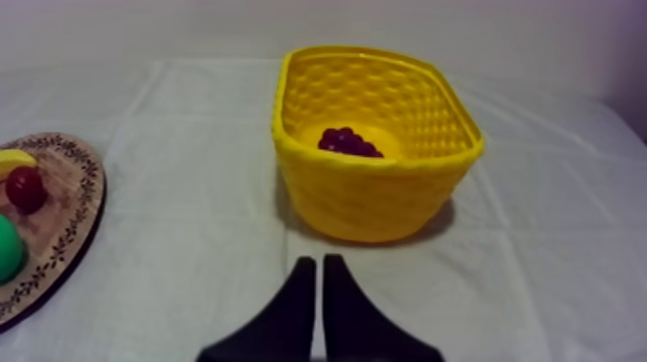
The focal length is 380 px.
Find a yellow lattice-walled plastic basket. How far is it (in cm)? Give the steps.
Location: (366, 197)
Opposite edges: (272, 133), (477, 159)
Span in the image = sqrt((477 - 272)^2 + (159 - 133)^2) = 207 px
Real span: about 16.4 cm
Distance from the camera = focal length * real span / span in the image = 380 * 16.4 / 207 = 30.1 cm
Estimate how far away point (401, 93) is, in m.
0.436
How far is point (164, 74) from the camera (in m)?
0.561
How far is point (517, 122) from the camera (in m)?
0.547
